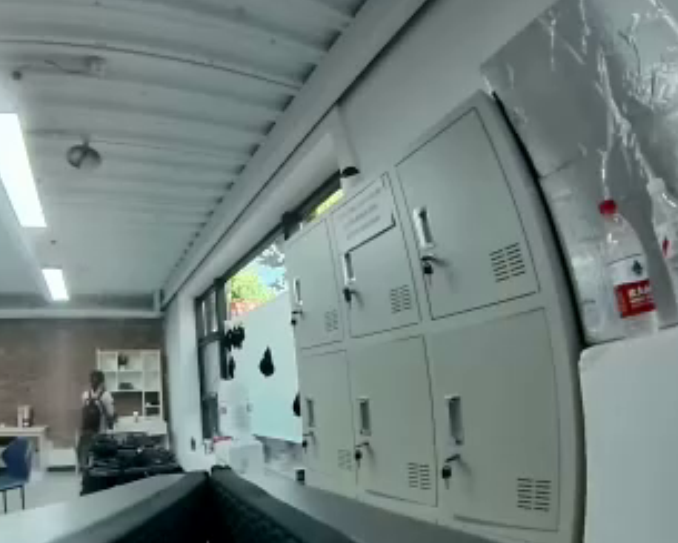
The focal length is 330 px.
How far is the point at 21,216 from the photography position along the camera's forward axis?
1.650m

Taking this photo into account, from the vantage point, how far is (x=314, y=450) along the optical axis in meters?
1.119

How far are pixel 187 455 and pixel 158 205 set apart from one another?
11.336 feet

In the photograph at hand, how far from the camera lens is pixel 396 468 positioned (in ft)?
2.768

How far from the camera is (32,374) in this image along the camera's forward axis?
3.294 meters

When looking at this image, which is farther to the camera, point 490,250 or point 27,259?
point 27,259

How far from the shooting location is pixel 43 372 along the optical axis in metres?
3.408

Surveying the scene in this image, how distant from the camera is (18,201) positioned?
4.940 ft

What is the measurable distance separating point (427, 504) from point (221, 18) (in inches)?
79.49

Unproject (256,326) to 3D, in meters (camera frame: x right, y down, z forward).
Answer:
(-0.788, 0.538, 3.218)

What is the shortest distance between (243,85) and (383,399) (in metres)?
1.803

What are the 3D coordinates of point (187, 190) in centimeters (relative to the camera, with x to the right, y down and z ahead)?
(-124.5, -72.5, 263.4)

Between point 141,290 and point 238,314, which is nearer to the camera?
point 238,314

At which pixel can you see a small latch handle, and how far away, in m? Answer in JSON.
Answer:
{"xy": [452, 421], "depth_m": 0.752}

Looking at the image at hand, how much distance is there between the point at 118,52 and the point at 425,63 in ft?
4.791

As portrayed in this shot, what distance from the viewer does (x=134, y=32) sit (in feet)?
4.076

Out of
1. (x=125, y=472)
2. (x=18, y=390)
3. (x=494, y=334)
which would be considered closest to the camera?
(x=494, y=334)

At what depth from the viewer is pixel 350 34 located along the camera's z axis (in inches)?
64.06
